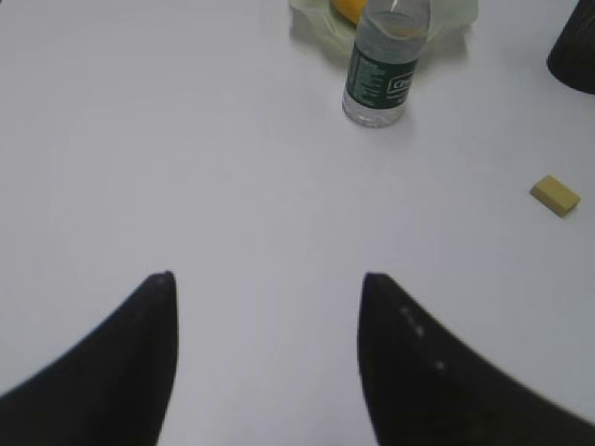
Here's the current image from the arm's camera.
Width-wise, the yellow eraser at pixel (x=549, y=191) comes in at 22 millimetres.
